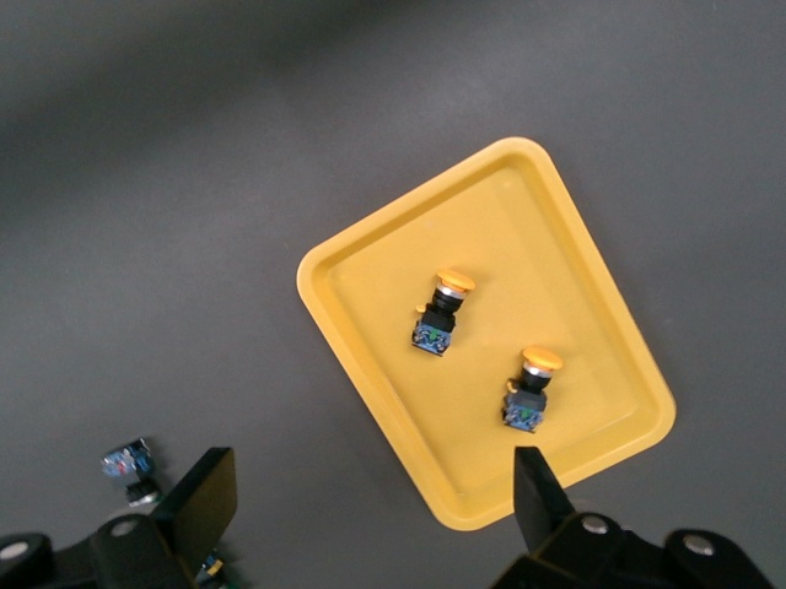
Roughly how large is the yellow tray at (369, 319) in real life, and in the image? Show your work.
Real size ≈ 26.7 cm
Opposite edges: (364, 402), (611, 275)
Size in the image = sqrt((611 - 364)^2 + (402 - 275)^2) = 278 px
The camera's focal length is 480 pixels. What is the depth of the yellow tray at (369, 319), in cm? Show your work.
Depth = focal length * real size / size in the image = 480 * 26.7 / 278 = 46.1 cm
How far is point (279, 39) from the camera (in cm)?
44.9
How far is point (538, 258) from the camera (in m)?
0.468
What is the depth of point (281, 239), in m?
0.482
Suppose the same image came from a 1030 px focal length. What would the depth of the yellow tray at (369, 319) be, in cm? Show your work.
Depth = focal length * real size / size in the image = 1030 * 26.7 / 278 = 98.9 cm
